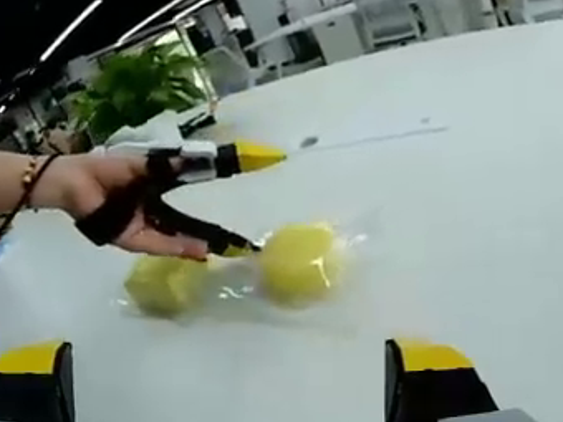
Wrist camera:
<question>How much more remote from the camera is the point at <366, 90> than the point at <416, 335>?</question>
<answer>50.4 centimetres</answer>
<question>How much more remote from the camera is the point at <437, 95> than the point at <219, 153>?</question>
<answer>26.3 centimetres</answer>
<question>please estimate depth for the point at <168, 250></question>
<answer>31.6 centimetres</answer>
